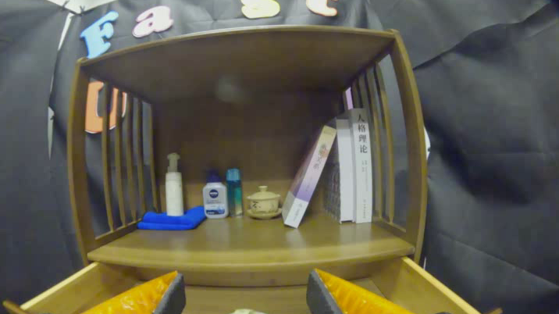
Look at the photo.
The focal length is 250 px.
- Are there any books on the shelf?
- Yes, there are books standing on the right side of the shelf.
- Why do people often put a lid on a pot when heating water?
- A lid keeps the heat in, so the water boils faster.
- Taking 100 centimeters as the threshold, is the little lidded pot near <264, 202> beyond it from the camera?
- Nope
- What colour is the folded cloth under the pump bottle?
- The cloth is blue.
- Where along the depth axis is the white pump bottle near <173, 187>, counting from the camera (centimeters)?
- Approx. 60.7 centimeters
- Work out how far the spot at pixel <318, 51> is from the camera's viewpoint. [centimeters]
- Approx. 42.8 centimeters
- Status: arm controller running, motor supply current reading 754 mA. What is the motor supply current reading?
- 754 mA
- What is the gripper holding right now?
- Nothing.
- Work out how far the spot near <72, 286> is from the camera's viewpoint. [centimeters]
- Approx. 22.1 centimeters
